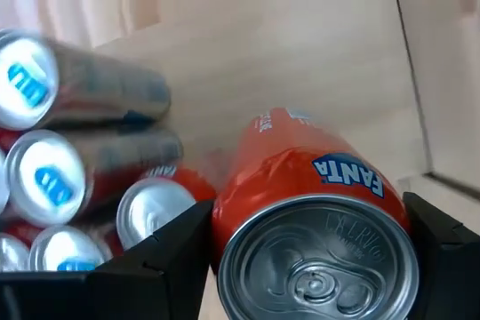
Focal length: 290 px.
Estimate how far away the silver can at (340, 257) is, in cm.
6.9
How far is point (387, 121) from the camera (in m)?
0.25
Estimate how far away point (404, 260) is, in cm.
6.9
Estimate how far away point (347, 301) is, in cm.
7.5
